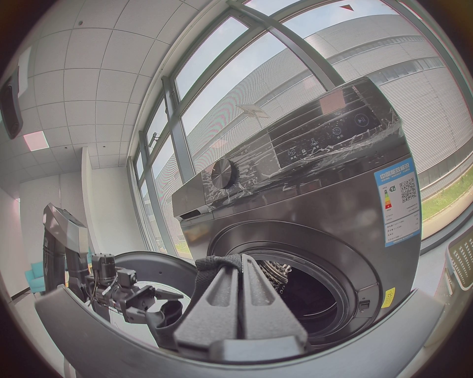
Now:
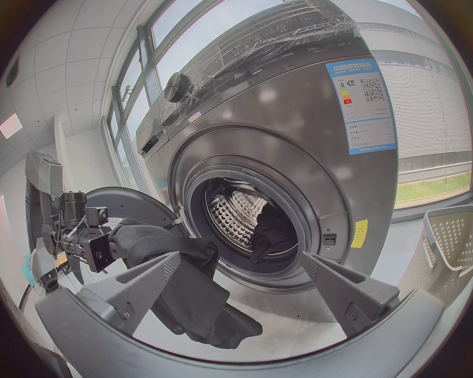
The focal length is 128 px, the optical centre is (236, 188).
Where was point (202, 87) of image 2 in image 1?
[257, 184]
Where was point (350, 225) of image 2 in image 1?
[381, 293]
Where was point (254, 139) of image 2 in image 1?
[305, 235]
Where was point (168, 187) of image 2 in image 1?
[206, 254]
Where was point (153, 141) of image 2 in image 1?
[194, 213]
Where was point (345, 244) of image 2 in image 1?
[376, 306]
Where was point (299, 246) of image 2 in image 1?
[338, 312]
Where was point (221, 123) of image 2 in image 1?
[275, 219]
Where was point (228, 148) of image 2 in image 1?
[279, 238]
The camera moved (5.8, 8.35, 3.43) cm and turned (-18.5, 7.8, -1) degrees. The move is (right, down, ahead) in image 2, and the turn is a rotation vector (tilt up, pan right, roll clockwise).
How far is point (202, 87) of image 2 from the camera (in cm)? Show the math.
Same point in image 1: (257, 184)
Lens distortion: too large to triangulate
Depth by eye ≈ 16.1 cm
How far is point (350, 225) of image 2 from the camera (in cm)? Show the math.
Same point in image 1: (381, 293)
Lens distortion: too large to triangulate
Depth by eye ≈ 14.5 cm
